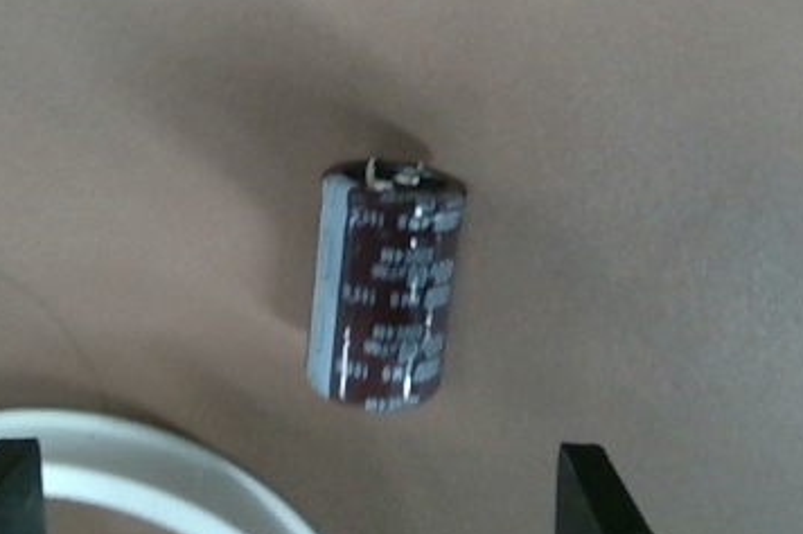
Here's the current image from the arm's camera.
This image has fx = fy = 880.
EE vertical move in image to aim at the electrolytic capacitor = Up
the electrolytic capacitor side-to-side offset = 0.017 meters right
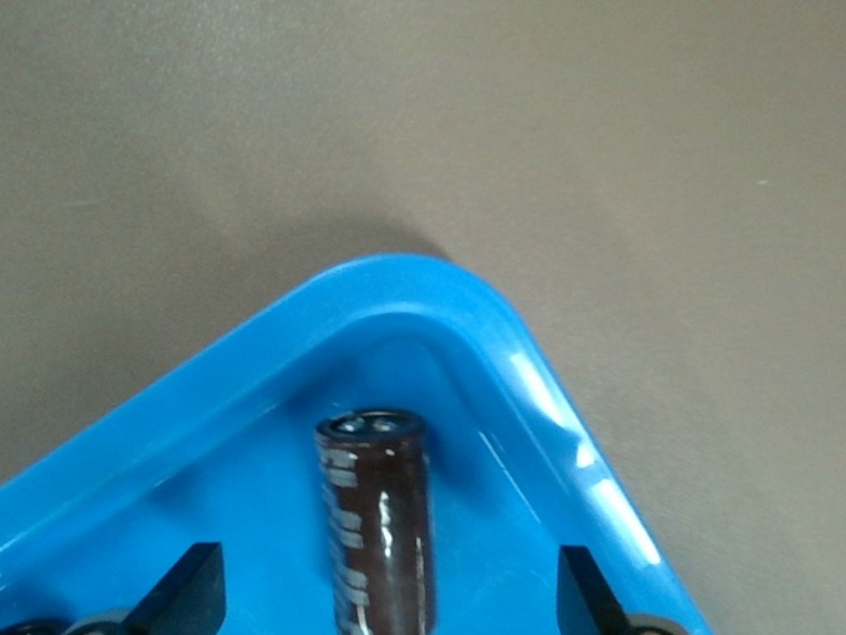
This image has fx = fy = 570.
EE vertical move in image to aim at the electrolytic capacitor = Up
the electrolytic capacitor side-to-side offset = 0.002 meters left
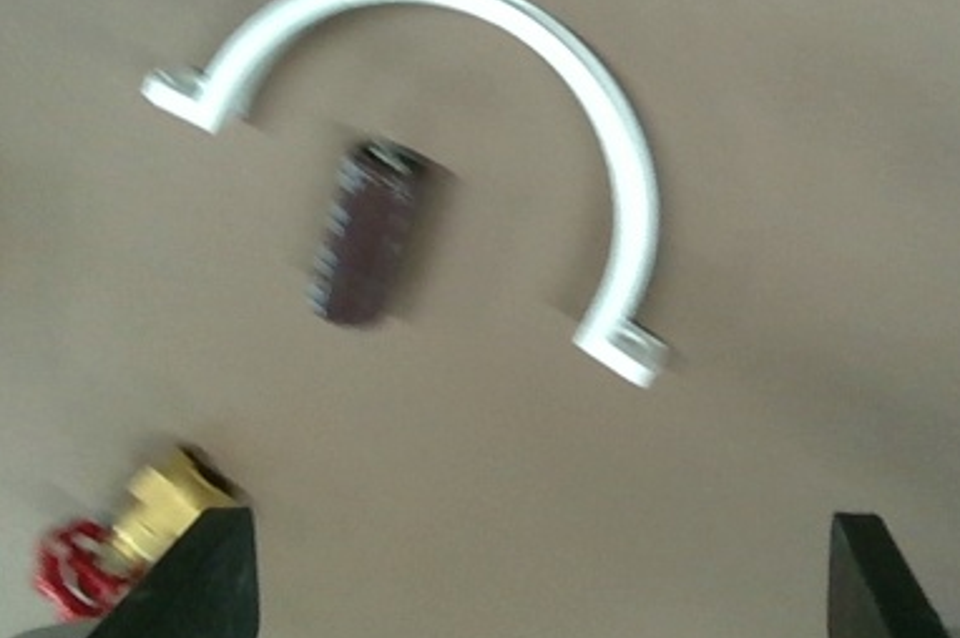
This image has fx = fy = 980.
EE vertical move in image to aim at the white curved clamp at pixel (616, 146) = Up
the white curved clamp at pixel (616, 146) side-to-side offset = 0.014 meters right
